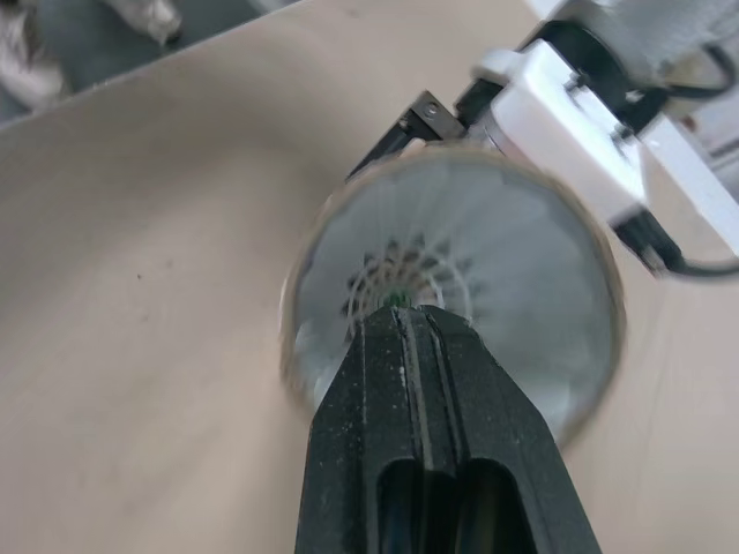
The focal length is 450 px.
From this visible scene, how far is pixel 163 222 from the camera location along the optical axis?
0.195 metres

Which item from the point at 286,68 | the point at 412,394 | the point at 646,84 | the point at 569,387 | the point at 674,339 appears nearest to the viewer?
the point at 412,394

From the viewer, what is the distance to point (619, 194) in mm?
121

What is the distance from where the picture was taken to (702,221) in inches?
20.12

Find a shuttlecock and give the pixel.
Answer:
[495,242]

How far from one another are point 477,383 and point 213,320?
0.151m

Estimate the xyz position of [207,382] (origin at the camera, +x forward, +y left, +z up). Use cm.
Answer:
(18.3, 6.6, -4.2)

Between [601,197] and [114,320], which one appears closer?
[601,197]

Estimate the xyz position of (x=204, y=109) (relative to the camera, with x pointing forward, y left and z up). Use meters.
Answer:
(0.225, 0.082, 0.084)

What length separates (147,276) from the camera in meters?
0.184

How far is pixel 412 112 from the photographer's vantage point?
0.172 metres

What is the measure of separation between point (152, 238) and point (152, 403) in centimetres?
6.8

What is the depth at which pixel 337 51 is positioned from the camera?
0.948 ft

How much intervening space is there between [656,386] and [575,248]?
31.3 cm

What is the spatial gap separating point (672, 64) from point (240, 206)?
187 millimetres

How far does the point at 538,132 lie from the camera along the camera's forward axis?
121mm

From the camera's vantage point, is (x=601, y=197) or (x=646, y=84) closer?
(x=601, y=197)

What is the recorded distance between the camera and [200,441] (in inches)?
6.87
